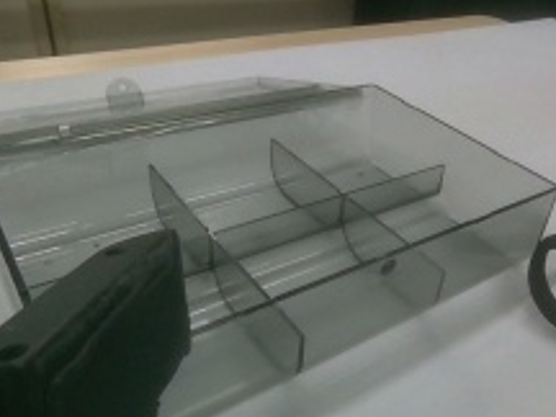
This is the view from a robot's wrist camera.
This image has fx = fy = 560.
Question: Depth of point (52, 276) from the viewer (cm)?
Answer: approximately 22.4 cm

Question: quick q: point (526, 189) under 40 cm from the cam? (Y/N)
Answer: Y

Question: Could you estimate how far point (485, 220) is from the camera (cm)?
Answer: approximately 18.7 cm

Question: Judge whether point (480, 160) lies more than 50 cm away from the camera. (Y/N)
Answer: N

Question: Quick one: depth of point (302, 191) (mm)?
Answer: approximately 262 mm

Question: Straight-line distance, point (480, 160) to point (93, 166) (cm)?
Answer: approximately 16.1 cm

